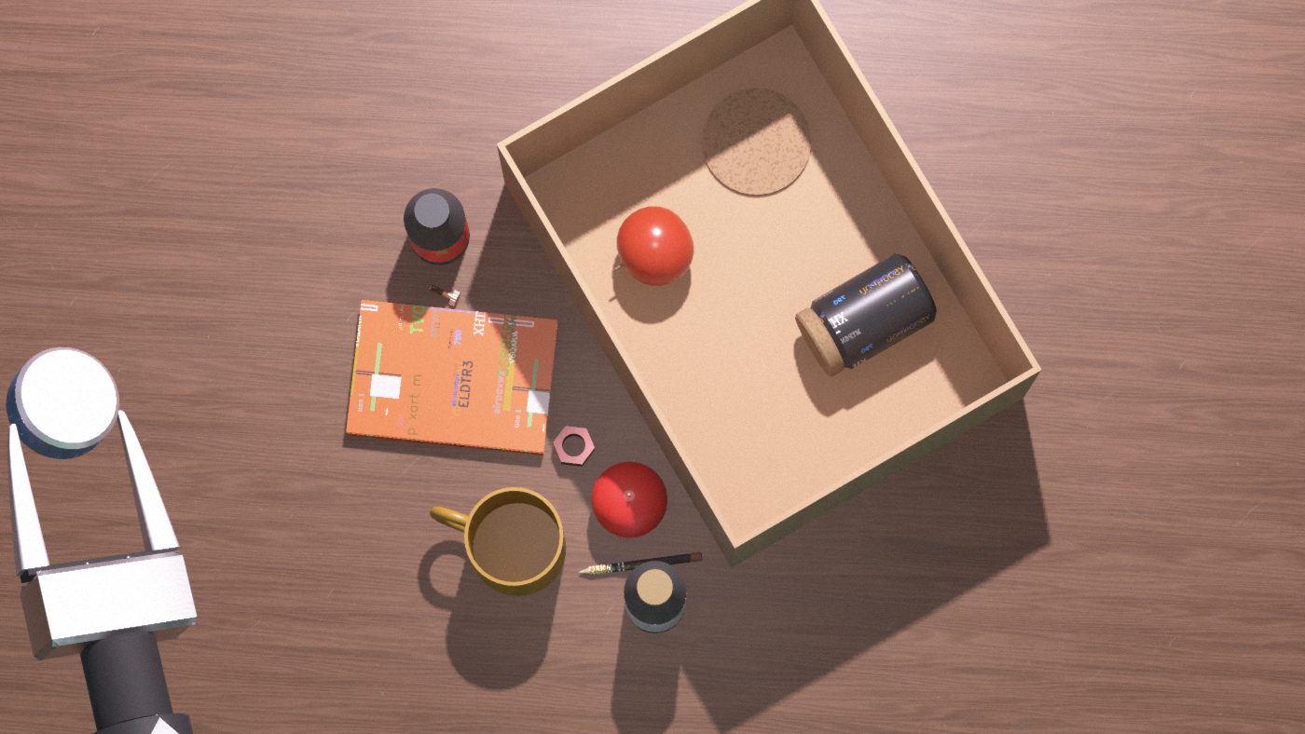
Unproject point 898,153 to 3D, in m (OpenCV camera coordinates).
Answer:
(0.210, -0.183, 3.358)

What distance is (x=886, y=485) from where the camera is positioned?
3.461 m

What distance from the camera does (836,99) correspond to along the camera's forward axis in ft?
11.514

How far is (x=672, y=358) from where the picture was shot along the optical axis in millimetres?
3475

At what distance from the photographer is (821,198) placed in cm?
349.6

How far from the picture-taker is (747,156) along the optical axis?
3.498 metres

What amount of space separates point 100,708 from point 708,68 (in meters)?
0.855

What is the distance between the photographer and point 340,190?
3.501m

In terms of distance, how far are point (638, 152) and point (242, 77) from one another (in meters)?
0.362

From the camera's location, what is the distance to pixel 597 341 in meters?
3.480

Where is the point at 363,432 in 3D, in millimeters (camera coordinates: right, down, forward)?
(-255, 58, 3452)

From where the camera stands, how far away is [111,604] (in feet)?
9.980

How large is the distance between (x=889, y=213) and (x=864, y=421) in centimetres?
18.8

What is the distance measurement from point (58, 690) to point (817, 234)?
78.1 cm
